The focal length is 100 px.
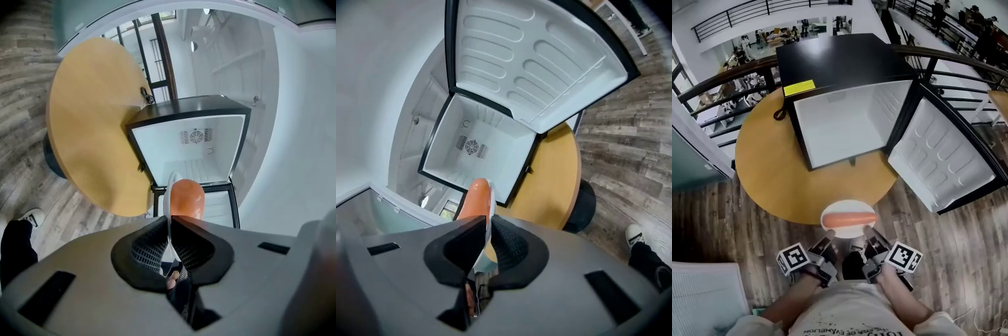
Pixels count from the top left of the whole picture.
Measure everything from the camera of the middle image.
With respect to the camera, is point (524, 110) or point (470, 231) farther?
point (524, 110)

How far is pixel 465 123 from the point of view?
1.836ft

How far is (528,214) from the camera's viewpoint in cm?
35.9

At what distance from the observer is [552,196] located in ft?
0.987

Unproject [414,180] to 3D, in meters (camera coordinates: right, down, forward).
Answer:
(-3.336, 0.481, 2.862)

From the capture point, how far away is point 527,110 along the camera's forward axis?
33.7 centimetres

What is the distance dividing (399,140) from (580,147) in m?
3.573

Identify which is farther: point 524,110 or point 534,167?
point 534,167

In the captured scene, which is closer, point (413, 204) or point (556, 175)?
point (556, 175)

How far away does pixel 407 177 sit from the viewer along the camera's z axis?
2414mm

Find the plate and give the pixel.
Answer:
(488, 216)

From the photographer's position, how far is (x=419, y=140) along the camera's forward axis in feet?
8.050

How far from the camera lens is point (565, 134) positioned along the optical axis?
13.48 inches

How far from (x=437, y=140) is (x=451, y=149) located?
18.4 cm

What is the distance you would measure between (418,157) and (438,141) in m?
3.592

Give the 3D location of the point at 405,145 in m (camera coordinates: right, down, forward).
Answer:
(-2.688, -0.630, 1.903)

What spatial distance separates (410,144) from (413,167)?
924 mm

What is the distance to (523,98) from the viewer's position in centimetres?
30.1
